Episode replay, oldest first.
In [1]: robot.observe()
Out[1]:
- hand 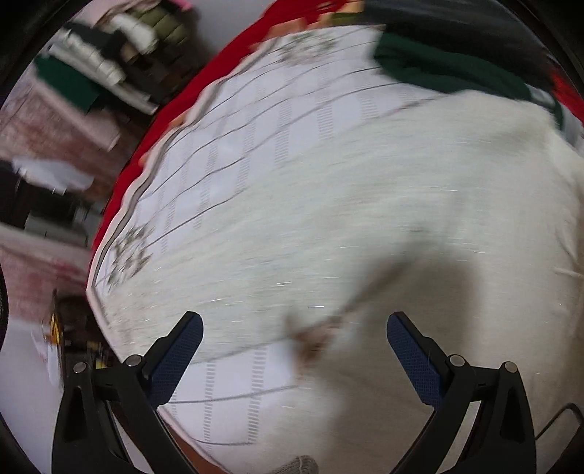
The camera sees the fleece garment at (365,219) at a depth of 16.7 cm.
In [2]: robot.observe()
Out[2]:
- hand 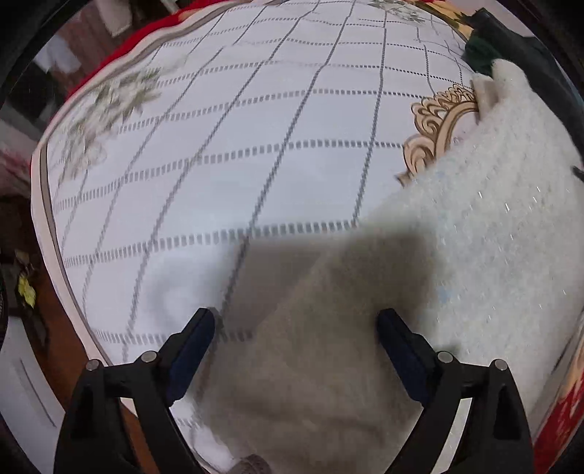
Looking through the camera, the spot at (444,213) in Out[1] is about 13.8 cm away.
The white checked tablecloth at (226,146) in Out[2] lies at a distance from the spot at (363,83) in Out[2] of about 12.7 cm.
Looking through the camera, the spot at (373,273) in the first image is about 15.7 cm away.
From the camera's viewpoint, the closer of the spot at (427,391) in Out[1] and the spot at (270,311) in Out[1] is the spot at (427,391) in Out[1].
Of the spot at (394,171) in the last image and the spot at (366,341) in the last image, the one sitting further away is the spot at (394,171) in the last image.
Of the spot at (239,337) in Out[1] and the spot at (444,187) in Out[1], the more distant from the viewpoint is the spot at (239,337) in Out[1].
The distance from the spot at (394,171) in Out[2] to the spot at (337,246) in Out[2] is 6.6 cm.
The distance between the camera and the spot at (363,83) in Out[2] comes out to 14.8 cm.
